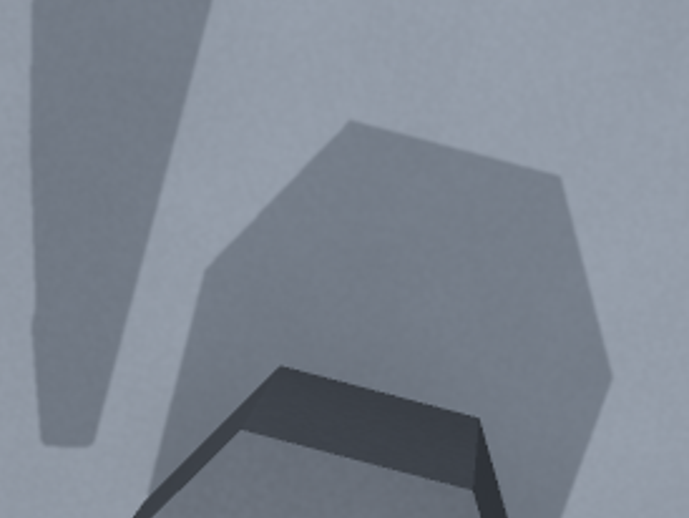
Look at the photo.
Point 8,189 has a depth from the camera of 0.116 m.
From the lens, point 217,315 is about 0.116 m away.
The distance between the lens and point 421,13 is 0.107 m.
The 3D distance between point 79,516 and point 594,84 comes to 0.062 m.
